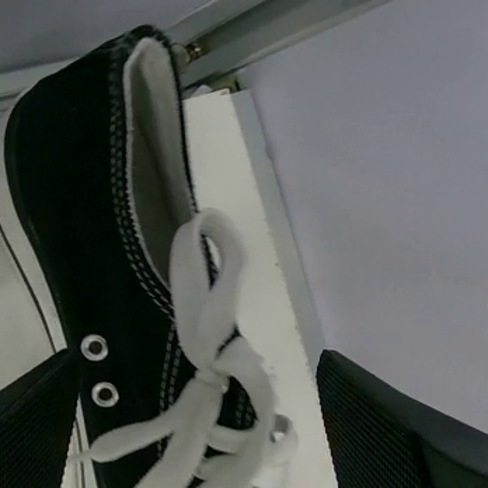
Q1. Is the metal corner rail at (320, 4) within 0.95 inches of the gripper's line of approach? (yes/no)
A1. No

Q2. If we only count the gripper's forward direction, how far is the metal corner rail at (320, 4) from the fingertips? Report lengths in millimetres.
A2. 160

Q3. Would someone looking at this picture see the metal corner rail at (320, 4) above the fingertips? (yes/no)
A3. Yes

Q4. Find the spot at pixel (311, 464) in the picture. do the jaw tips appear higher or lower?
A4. Higher

